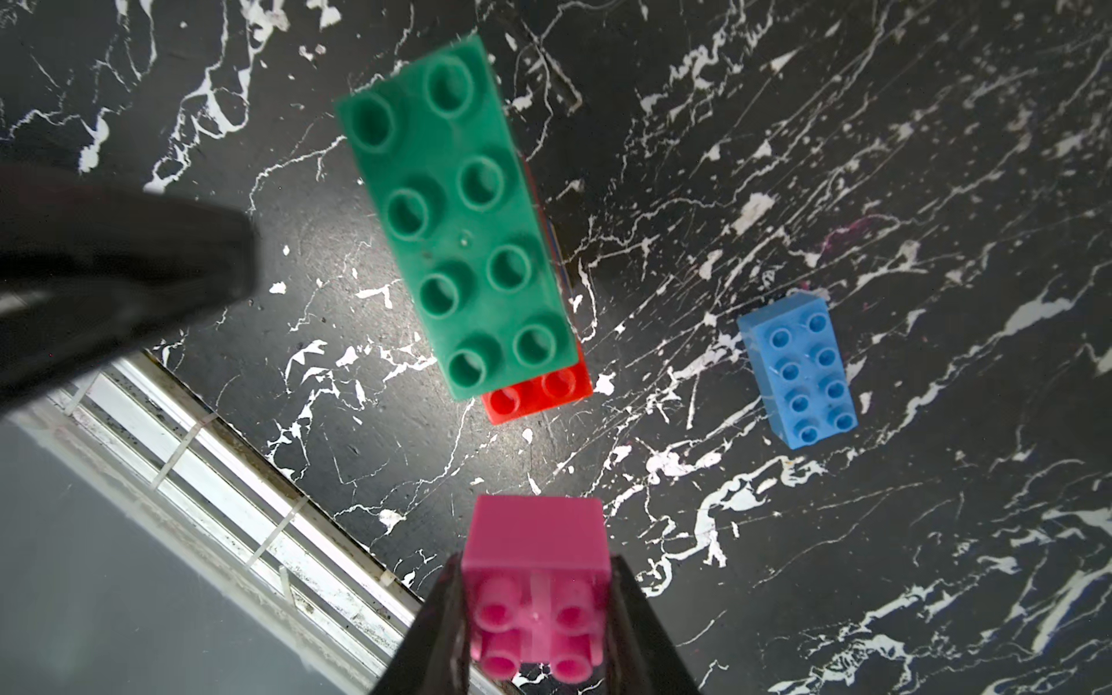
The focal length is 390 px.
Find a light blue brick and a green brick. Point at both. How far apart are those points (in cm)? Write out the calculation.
Light blue brick: pixel (785, 331), depth ≈ 17.3 cm
Green brick: pixel (426, 128), depth ≈ 7.5 cm
Gap across the image ≈ 13.5 cm
Depth gap = 17.3 - 7.5 = 9.8 cm
Straight-line distance = √(gap across the image² + depth gap²) = √(13.5² + 9.8²) = 16.7 cm
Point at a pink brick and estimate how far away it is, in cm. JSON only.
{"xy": [534, 553], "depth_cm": 8.2}
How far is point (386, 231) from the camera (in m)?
0.081
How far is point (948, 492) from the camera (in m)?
0.212
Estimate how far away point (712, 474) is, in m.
0.219
